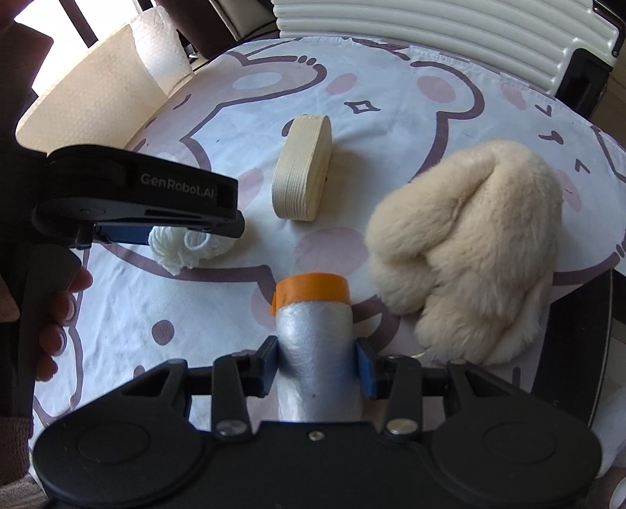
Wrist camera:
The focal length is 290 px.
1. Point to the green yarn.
I'd need a view that shows the green yarn, and this one doesn't.
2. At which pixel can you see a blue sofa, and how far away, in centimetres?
The camera can't see the blue sofa from here.
